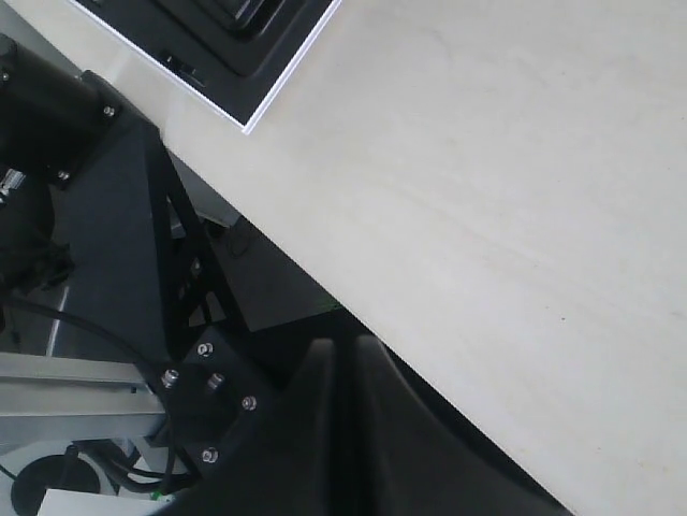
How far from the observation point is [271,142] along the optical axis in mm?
434

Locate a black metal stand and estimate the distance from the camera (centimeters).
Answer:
(130, 237), 48.5 centimeters

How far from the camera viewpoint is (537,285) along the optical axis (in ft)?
1.008

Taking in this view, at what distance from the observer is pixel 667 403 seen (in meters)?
0.264

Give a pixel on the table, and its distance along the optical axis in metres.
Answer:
(494, 195), 0.334 metres

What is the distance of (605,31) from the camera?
33.3cm

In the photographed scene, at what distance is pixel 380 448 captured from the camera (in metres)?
0.074

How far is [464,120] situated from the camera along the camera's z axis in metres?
0.359

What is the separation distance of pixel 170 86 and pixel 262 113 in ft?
0.443

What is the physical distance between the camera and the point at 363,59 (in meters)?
0.414

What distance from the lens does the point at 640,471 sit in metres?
0.260

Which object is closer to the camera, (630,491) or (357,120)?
(630,491)

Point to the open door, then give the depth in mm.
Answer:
[214,54], 373 mm

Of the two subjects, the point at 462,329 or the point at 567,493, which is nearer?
the point at 567,493

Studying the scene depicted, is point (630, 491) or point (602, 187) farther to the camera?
point (602, 187)

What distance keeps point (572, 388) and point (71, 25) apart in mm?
650

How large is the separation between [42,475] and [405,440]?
48.7cm

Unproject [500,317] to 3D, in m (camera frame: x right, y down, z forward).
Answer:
(0.093, 0.048, 0.311)

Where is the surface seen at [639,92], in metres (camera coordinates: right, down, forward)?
(0.174, -0.084, 0.313)

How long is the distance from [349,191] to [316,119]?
7.3 cm
